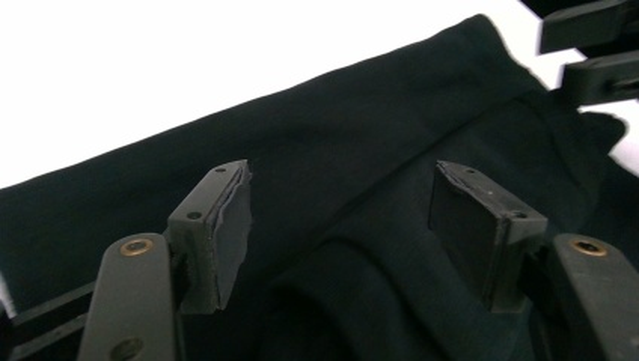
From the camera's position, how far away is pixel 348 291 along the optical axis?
0.128m

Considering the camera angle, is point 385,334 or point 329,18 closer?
point 385,334

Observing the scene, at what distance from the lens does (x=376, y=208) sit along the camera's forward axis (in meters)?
0.162

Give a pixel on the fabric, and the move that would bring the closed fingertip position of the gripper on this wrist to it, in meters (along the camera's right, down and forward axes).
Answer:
(354, 196), offset (0.008, 0.006, 0.056)

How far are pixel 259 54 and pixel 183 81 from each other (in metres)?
0.053

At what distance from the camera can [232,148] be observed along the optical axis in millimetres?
155

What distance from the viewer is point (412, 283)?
0.464 ft

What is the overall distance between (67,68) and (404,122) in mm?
184

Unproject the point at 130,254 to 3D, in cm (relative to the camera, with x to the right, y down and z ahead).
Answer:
(-3.9, 1.5, 6.7)

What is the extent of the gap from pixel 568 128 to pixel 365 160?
0.155 m

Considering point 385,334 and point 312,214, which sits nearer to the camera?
point 385,334

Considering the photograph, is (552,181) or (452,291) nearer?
(452,291)

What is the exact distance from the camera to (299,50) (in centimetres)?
21.9

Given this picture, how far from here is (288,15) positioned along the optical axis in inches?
9.14

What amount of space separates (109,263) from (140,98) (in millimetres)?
126

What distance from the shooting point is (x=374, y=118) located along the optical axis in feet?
0.645

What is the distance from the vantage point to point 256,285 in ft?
0.442

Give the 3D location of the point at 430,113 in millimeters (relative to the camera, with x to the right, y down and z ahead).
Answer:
(73, -44, 215)
